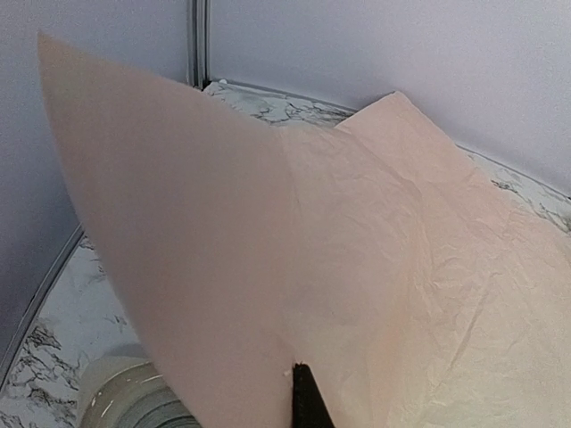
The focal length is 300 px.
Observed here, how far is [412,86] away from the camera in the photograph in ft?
1.484

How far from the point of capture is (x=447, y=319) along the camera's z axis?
0.879 ft

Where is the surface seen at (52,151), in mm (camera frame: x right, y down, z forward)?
(-254, -73, 245)

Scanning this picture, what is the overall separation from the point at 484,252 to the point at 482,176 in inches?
6.78

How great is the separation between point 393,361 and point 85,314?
0.283 m

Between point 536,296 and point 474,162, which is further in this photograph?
point 474,162

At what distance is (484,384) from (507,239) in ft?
0.715

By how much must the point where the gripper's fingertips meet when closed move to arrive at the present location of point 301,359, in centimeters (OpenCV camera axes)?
(0.7, 6.4, 14.2)

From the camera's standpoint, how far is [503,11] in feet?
1.000

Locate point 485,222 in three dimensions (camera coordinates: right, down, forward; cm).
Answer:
(27.5, 0.3, 36.5)

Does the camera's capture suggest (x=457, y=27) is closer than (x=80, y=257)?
No

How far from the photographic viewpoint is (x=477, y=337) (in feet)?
0.844

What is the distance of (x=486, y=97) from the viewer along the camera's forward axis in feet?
1.382

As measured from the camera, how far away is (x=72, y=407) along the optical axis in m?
0.170

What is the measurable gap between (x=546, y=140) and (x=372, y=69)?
37.7 centimetres

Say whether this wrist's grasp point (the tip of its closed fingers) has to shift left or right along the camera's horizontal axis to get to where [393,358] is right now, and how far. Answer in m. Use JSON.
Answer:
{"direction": "right", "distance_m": 0.090}

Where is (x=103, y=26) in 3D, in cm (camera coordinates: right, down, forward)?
(-21.7, -22.4, 25.2)

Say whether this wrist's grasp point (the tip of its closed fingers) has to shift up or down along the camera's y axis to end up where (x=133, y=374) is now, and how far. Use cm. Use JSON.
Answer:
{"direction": "down", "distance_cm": 6.2}

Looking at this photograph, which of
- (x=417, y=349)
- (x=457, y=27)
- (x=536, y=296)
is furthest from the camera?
(x=457, y=27)

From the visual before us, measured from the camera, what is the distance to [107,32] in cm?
26.3

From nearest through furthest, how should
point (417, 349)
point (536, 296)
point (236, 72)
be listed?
point (417, 349) → point (536, 296) → point (236, 72)

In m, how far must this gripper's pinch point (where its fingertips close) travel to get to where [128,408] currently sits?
0.173

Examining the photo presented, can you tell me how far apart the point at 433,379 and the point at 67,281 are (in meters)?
0.362

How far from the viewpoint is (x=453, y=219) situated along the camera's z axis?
358 mm

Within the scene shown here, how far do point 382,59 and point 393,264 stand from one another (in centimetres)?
34.1

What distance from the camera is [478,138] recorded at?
48.3 centimetres

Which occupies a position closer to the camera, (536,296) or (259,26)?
(536,296)
